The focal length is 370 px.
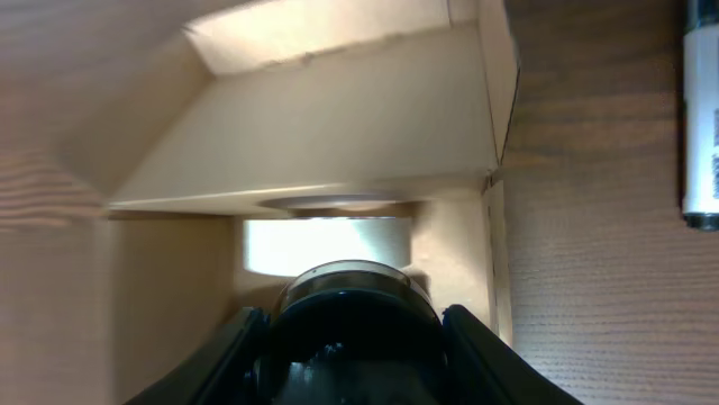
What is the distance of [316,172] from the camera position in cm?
15.8

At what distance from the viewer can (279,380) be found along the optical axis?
0.077 m

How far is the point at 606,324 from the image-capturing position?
200mm

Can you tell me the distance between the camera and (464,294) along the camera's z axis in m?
0.223

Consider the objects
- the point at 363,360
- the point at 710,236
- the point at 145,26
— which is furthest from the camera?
the point at 145,26

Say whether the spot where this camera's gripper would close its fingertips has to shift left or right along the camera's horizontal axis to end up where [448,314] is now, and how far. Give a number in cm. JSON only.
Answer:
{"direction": "right", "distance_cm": 2.1}

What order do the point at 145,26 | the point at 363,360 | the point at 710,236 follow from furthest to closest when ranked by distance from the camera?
the point at 145,26, the point at 710,236, the point at 363,360

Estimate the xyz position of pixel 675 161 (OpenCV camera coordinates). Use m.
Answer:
(0.171, -0.021, 0.193)

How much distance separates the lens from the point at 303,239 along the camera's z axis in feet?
0.527

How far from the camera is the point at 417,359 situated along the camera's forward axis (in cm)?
7.9

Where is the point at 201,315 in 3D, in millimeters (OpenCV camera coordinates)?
(-101, 75, 238)

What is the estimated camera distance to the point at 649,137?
197 mm

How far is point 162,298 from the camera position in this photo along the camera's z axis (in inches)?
8.27

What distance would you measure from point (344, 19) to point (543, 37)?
122mm

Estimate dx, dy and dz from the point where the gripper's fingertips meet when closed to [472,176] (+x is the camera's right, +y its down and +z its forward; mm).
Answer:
(44, -44, 42)

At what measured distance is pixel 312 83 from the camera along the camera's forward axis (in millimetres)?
218

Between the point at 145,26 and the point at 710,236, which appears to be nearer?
the point at 710,236

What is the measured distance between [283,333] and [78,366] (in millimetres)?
361

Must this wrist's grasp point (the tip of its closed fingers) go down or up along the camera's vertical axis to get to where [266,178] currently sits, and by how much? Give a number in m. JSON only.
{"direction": "up", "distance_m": 0.045}

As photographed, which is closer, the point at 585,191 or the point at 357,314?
the point at 357,314

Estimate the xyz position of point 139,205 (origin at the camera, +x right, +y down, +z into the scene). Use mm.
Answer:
(-110, 2, 184)

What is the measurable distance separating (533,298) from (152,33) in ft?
1.178

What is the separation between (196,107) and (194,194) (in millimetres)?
95

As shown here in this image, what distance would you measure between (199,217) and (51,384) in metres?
0.255

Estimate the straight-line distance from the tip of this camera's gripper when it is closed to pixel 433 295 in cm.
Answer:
14.4

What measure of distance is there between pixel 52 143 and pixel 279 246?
325mm
